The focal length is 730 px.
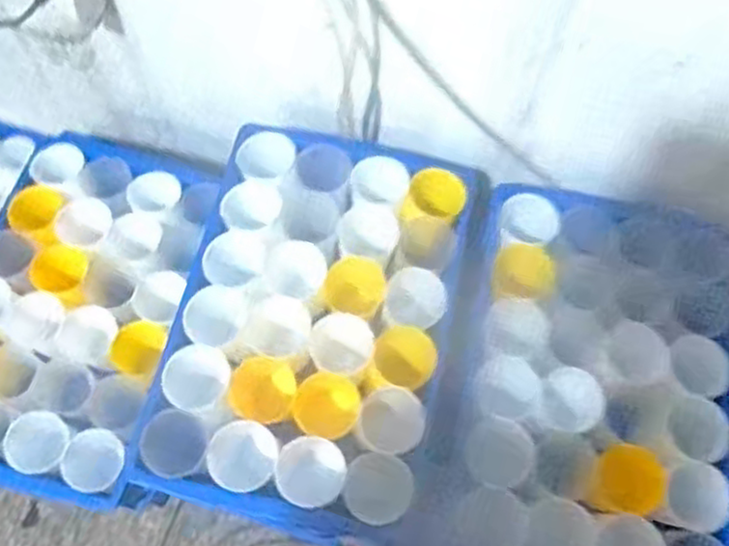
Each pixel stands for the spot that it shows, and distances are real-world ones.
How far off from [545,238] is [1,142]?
2.944ft

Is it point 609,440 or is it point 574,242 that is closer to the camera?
point 609,440

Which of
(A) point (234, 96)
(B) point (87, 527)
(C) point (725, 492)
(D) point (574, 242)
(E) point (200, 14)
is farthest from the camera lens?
(B) point (87, 527)

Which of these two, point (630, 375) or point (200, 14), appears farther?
point (200, 14)

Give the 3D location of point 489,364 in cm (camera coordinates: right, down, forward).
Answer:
(12.4, 9.1, 72.3)

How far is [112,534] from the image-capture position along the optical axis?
3.684 feet

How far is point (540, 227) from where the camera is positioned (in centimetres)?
78.5

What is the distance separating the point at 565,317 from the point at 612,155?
19.6 cm

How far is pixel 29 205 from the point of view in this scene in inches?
34.70

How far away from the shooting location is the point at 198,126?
100.3cm

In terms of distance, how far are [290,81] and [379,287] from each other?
1.004 feet

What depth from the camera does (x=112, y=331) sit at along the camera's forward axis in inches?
32.32

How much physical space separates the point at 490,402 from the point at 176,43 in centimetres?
56.6

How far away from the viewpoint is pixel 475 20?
0.727 meters

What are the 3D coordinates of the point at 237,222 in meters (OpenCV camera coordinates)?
(-0.134, -0.053, 0.773)

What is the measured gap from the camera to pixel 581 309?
747 millimetres

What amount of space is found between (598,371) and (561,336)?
0.050 meters

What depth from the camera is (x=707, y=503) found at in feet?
2.187

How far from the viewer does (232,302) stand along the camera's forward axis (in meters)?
0.751

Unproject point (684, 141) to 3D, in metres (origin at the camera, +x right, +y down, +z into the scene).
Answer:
(0.336, -0.139, 0.753)

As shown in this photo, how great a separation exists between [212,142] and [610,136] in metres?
0.531

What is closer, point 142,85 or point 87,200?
point 87,200

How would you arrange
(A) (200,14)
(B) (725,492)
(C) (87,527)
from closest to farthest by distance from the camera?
(B) (725,492) < (A) (200,14) < (C) (87,527)
